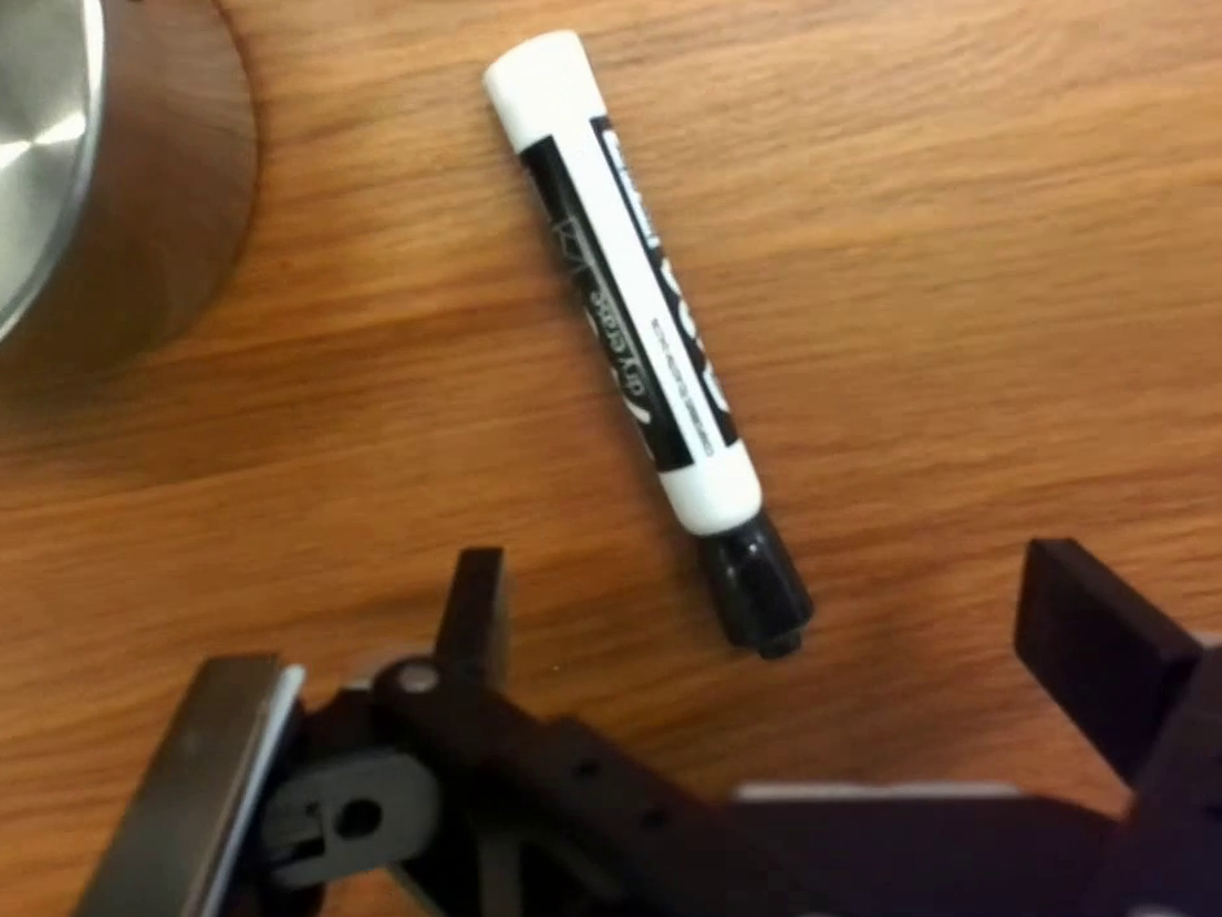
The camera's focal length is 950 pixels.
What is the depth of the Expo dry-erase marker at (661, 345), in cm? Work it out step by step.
Real size ~ 1.7 cm
Edges: (610, 367), (697, 331)
Size in the image = sqrt((697 - 610)**2 + (367 - 331)**2) = 94 px
Depth = focal length * real size / size in the image = 950 * 1.7 / 94 = 17.2 cm
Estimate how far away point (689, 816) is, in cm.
8.4
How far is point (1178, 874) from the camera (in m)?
0.074
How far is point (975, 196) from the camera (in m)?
0.185
